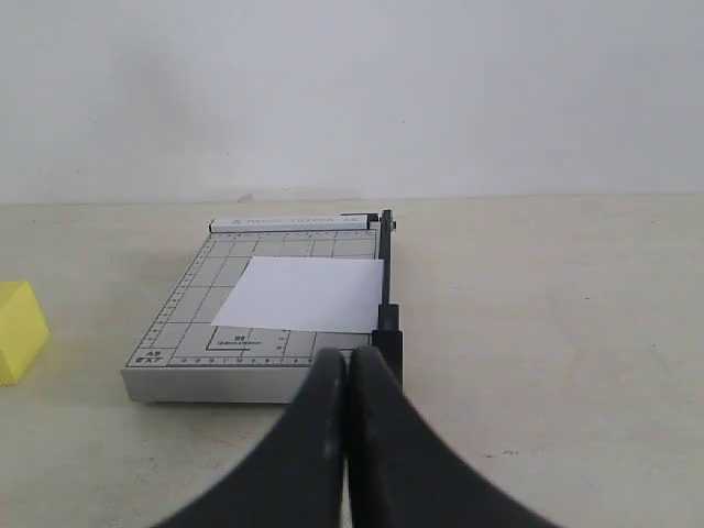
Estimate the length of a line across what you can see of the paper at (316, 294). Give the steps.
Real size ~ 12.7 cm
Edges: (231, 291), (381, 297)
Size in the image = sqrt((381 - 231)**2 + (297 - 291)**2) = 150 px
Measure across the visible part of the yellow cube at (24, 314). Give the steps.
Real size ~ 7.5 cm
Edges: (24, 281), (24, 374)
Size in the image = 374 - 281 = 93 px
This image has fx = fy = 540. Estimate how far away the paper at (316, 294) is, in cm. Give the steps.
Distance = focal length * real size / size in the image = 540 * 12.7 / 150 = 45.7 cm
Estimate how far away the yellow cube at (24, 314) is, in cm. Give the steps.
Distance = focal length * real size / size in the image = 540 * 7.5 / 93 = 43.5 cm
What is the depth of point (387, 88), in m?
0.627
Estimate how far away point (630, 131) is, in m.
0.627
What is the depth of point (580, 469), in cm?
33.2
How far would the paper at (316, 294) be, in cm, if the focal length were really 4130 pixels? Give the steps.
Distance = focal length * real size / size in the image = 4130 * 12.7 / 150 = 349.7 cm
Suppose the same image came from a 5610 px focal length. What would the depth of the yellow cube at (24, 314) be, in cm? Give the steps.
Distance = focal length * real size / size in the image = 5610 * 7.5 / 93 = 452.4 cm
